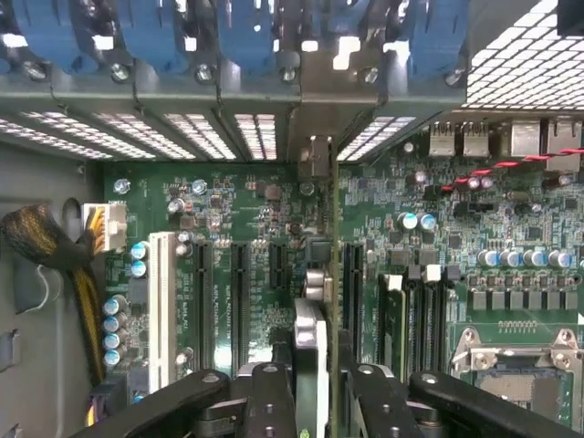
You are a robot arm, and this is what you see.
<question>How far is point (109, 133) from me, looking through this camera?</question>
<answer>12.9cm</answer>
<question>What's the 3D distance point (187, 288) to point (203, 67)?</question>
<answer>13.7cm</answer>
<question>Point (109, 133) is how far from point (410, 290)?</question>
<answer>16.2cm</answer>
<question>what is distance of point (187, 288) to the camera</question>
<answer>19.7cm</answer>
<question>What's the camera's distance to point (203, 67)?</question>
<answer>8.6cm</answer>
